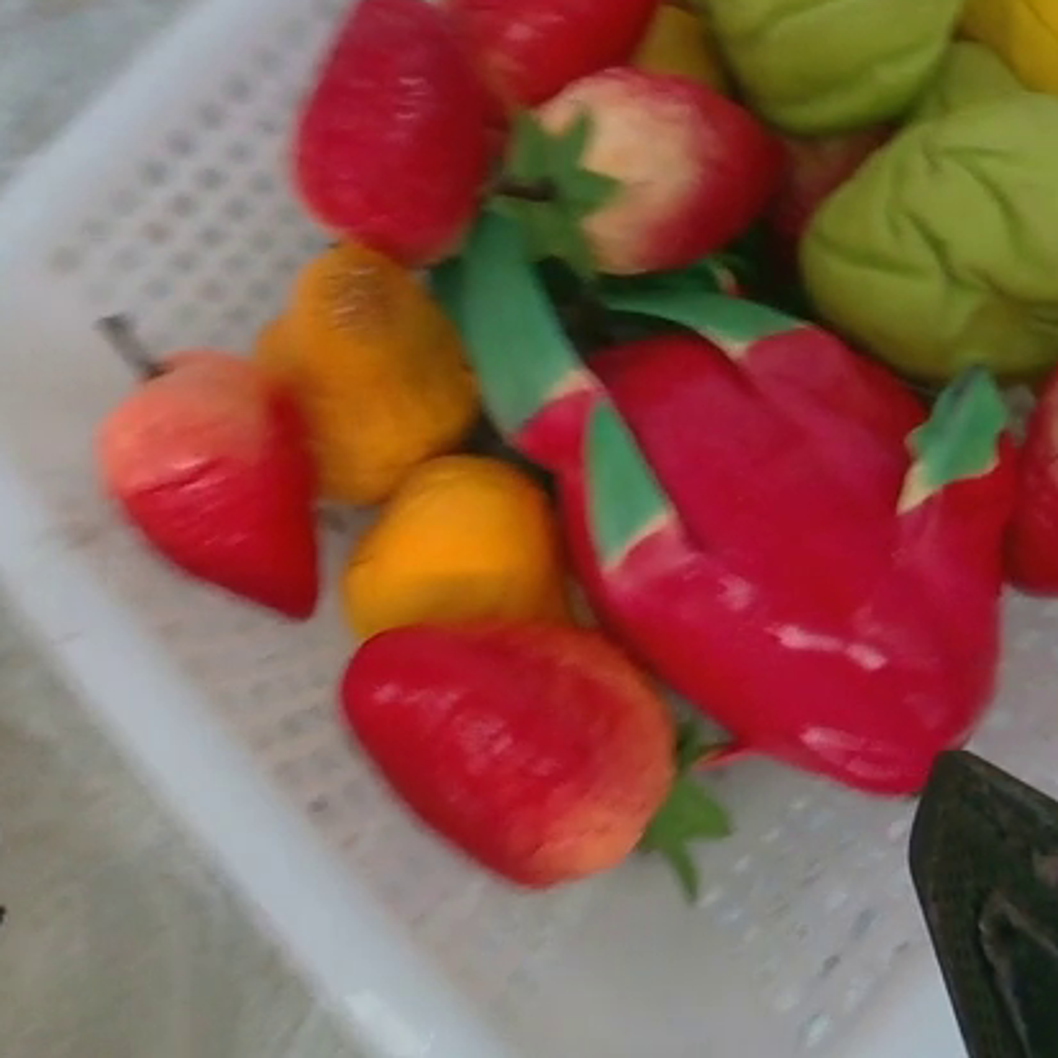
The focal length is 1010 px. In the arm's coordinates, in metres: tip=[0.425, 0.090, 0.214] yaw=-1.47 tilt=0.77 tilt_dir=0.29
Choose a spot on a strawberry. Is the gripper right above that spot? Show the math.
Strawberry: at (554, 6)
Where the gripper would land: (554, 778)
Gap right in the image: about 0.009 m
Gap up in the image: about 0.175 m
Image right, in the arm's axes = (cos(yaw), sin(yaw)) = (cos(-1.47), sin(-1.47)) = (0.101, -0.995)
Image up, in the arm's axes = (-sin(yaw), cos(yaw)) = (0.995, 0.101)
Move = gap right * image right + gap up * image up = 0.009 * (0.101, -0.995) + 0.175 * (0.995, 0.101) = (0.175, 0.009) m
Target = tip + move = (0.425, 0.090) + (0.175, 0.009) = (0.600, 0.099) m
Distance to move = sqrt(0.175^2 + 0.009^2) = 0.175 m
Lined up (within 0.02 m)? 0.175 >= 0.02, so no
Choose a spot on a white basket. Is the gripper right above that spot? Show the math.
White basket: at (154, 213)
Where the gripper would land: (554, 778)
Gap right in the image: about -0.099 m
Gap up in the image: about 0.141 m
Image right, in the arm's axes = (cos(yaw), sin(yaw)) = (cos(-1.47), sin(-1.47)) = (0.101, -0.995)
Image up, in the arm's axes = (-sin(yaw), cos(yaw)) = (0.995, 0.101)
Move = gap right * image right + gap up * image up = -0.099 * (0.101, -0.995) + 0.141 * (0.995, 0.101) = (0.130, 0.113) m
Target = tip + move = (0.425, 0.090) + (0.130, 0.113) = (0.555, 0.203) m
Distance to move = sqrt(0.130^2 + 0.113^2) = 0.172 m
Lined up (within 0.02 m)? 0.172 >= 0.02, so no
